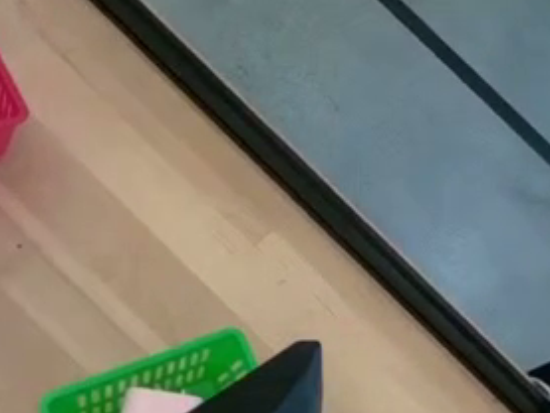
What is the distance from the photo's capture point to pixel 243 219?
0.49 meters

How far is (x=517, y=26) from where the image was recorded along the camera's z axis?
2.09 m

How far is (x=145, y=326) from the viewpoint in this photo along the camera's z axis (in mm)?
438

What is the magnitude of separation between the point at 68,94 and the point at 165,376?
0.753 feet

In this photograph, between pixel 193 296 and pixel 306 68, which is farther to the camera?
pixel 306 68

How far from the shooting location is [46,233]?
17.76 inches

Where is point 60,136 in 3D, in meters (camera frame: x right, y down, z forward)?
(-0.144, -0.047, 0.486)

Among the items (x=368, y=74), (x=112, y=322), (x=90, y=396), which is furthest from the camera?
(x=368, y=74)

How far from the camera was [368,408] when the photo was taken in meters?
0.45

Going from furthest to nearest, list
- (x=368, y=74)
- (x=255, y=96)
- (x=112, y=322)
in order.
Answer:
(x=368, y=74)
(x=255, y=96)
(x=112, y=322)

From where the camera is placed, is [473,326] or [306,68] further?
[306,68]

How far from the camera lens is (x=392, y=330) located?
0.48 metres

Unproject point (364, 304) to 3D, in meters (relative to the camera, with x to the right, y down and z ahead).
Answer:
(0.068, 0.075, 0.485)

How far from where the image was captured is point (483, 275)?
1.60m

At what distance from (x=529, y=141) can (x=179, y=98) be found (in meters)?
1.58

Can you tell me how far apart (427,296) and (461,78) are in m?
1.55

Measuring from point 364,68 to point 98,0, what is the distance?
52.78 inches

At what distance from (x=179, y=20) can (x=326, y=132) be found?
44.9cm

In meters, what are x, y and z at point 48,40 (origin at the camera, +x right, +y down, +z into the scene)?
(-0.160, -0.119, 0.520)

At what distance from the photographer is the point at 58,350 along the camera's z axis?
418mm

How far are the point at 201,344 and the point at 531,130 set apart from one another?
1742 millimetres

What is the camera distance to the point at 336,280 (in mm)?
488

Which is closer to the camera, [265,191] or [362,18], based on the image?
[265,191]
